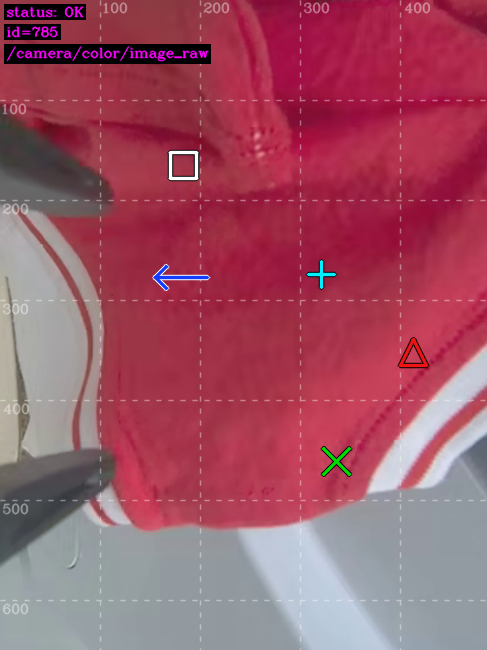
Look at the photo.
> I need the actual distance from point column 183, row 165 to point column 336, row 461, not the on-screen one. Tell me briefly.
I'd say 7.0cm.
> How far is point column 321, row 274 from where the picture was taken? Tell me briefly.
Maybe 12.4cm.
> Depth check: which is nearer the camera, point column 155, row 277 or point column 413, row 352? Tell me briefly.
Should be point column 413, row 352.
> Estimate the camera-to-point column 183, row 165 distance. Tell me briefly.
The depth is 12.8cm.
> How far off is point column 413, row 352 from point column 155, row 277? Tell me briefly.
6.1cm or so.
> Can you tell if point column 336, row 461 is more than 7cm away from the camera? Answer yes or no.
yes
